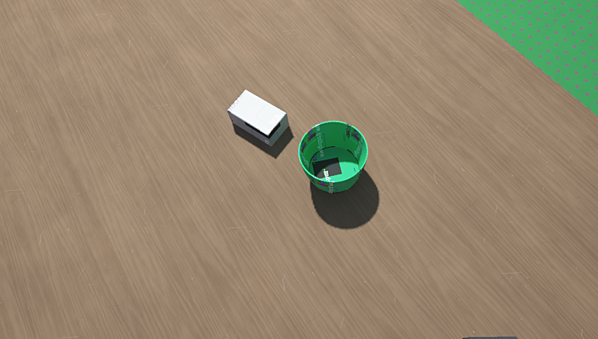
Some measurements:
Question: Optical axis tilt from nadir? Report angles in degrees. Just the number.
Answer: 27

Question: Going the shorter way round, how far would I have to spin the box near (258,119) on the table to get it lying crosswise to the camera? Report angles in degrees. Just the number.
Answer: 36

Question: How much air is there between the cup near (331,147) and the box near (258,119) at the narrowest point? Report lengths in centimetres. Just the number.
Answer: 3.8

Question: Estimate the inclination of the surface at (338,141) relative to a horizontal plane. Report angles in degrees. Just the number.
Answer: 77

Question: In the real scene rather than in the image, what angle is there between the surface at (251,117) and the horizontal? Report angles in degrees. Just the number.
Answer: 0

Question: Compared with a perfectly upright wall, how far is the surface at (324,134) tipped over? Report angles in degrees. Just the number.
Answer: 9

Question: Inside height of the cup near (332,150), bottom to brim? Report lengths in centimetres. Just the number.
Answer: 3.6

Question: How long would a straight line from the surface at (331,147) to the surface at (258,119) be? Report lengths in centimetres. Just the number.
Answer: 7.5

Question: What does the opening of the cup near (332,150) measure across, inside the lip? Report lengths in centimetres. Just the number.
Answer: 5.7

